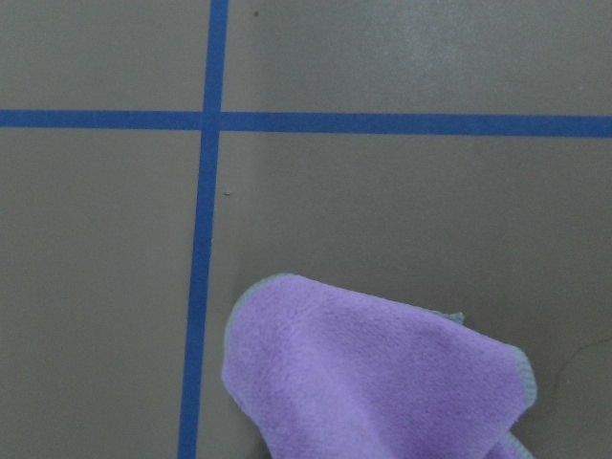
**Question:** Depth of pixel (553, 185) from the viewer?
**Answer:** 203 millimeters

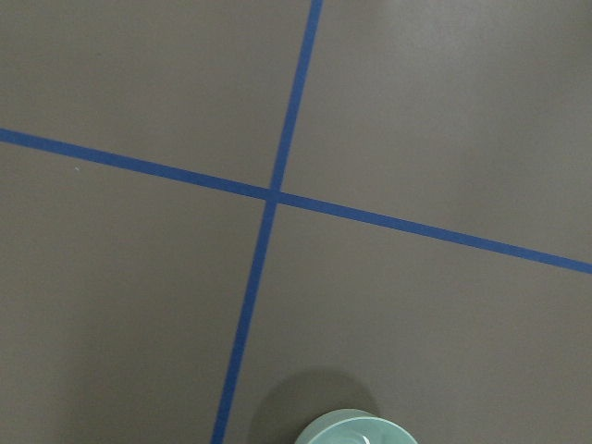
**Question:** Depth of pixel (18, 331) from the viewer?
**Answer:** 331 millimeters

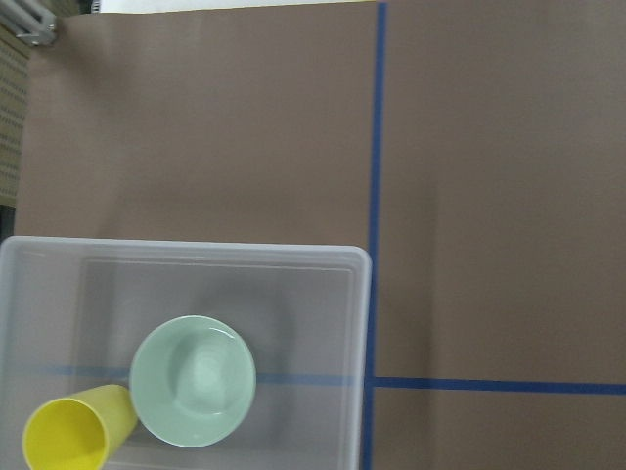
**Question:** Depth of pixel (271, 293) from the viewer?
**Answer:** 468 millimeters

